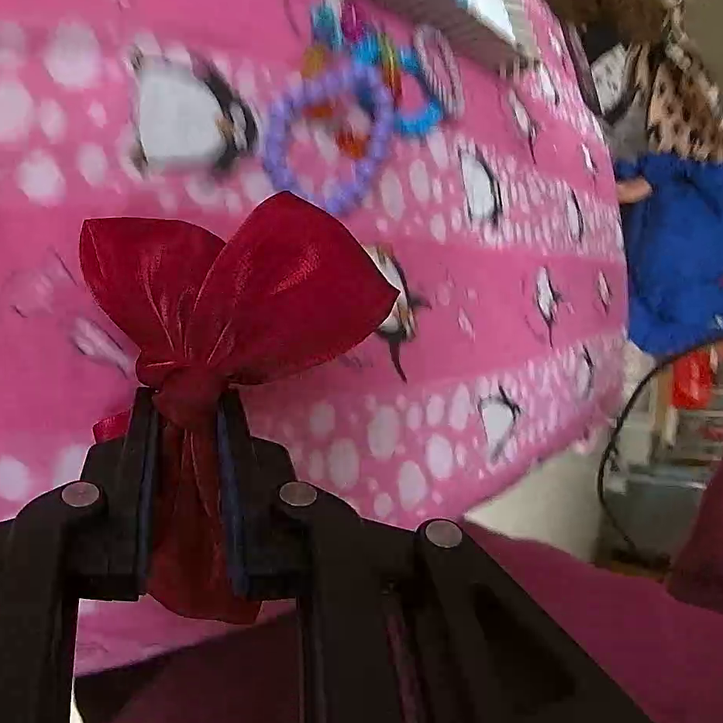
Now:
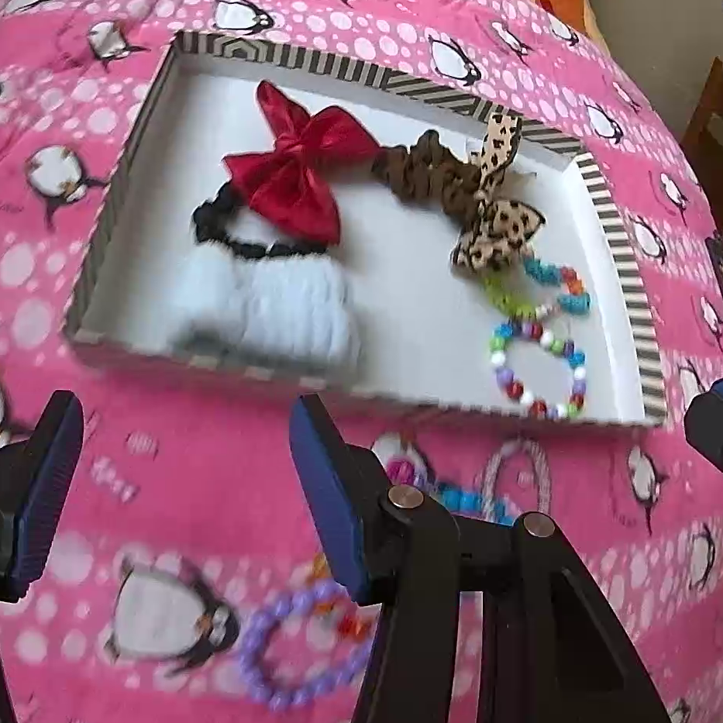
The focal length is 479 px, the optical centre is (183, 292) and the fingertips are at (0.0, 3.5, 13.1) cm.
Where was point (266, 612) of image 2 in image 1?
[277, 114]
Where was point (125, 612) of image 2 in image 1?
[145, 113]
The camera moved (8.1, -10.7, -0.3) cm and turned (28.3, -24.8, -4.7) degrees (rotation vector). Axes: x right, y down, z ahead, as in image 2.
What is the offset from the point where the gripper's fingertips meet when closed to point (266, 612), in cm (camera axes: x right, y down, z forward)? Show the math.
Match in image 1: (277, 114)
Lens distortion: noticeable, but triangulation still works here
Corrected for the turn = (277, 114) rotated by (-28.3, 24.8, 4.7) degrees = (527, 371)
Shift in x = 527 - 266 = 261 px
Pixels from centre = 527 - 183 = 344 px
Depth = (focal length * move right - pixels from centre * move ahead) / shift = (479 * 8.1 - 344 * (-0.3)) / 261 = (3879.9 - (-103.2)) / 261 = 3983.1 / 261 = 15.3 cm
Right of the camera ~ 3.2 cm
Down from the camera ~ 12.4 cm
From the fingertips = (right, down, depth) - fingertips = (3.2, 12.4, 15.3) - (0.0, 3.5, 13.1) = (3.2, 8.9, 2.2) cm
Between the fingers? no
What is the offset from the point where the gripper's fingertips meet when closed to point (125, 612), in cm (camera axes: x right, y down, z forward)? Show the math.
Match in image 1: (145, 113)
Lens distortion: too large to triangulate
Estimated depth ~ 15.8 cm
Right of the camera ~ -2.3 cm
Down from the camera ~ 12.7 cm
From the fingertips = (right, down, depth) - fingertips = (-2.3, 12.7, 15.8) - (0.0, 3.5, 13.1) = (-2.3, 9.2, 2.7) cm
Between the fingers? no
